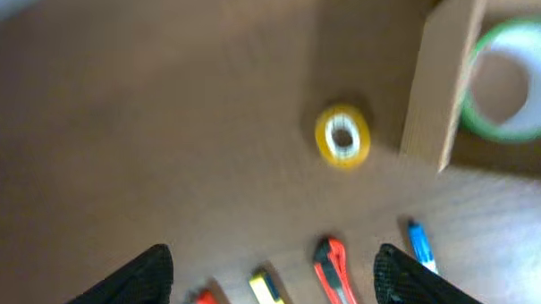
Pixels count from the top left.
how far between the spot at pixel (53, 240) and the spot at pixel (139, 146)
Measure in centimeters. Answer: 18.0 centimeters
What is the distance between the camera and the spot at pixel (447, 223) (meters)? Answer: 0.288 meters
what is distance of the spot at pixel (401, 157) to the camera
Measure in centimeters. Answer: 29.1 centimeters
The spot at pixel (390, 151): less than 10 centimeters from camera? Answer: no
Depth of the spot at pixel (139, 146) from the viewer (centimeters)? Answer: 34.3 centimeters
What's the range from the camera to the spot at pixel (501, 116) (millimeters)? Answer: 270 millimeters
